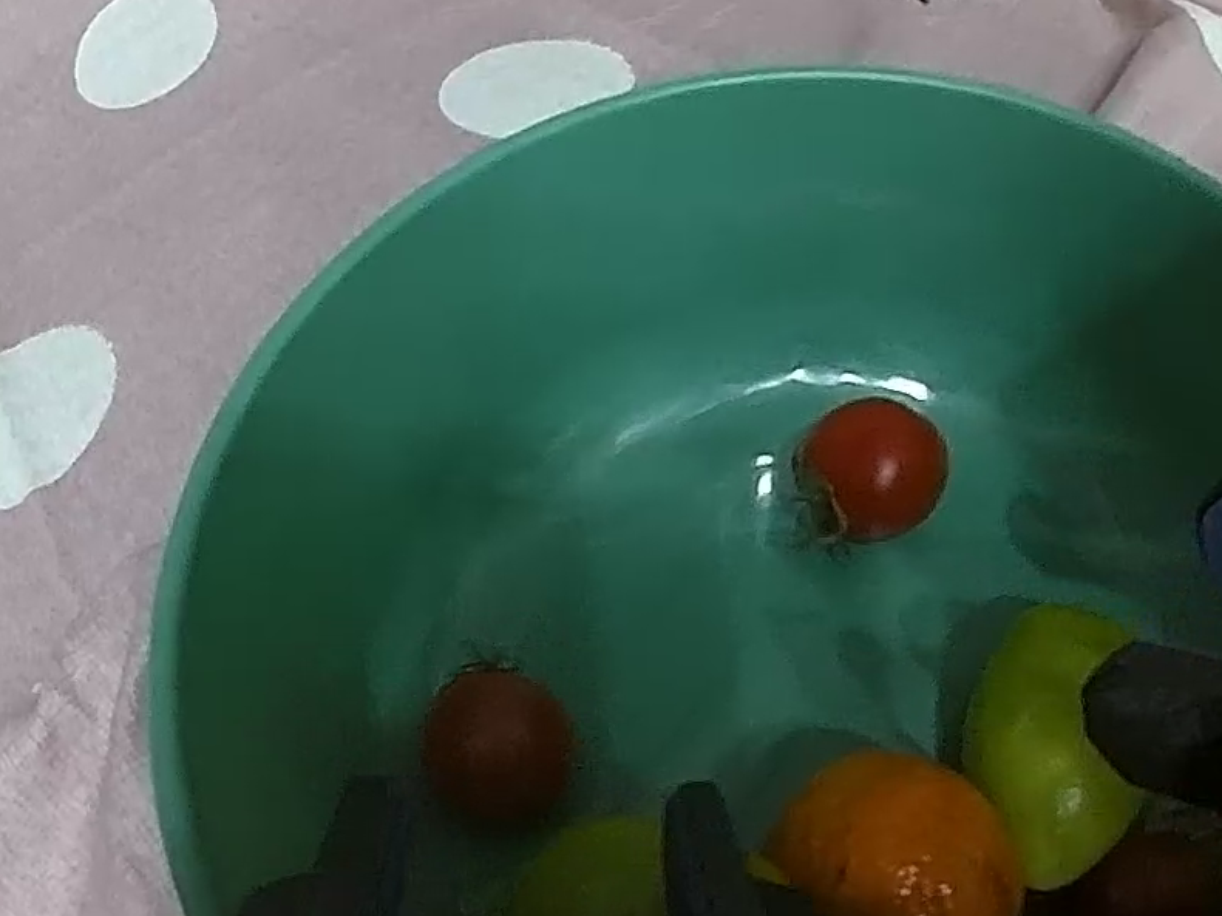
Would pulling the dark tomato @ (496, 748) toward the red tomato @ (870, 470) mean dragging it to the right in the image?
yes
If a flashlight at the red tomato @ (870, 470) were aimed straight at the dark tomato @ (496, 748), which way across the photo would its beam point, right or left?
left
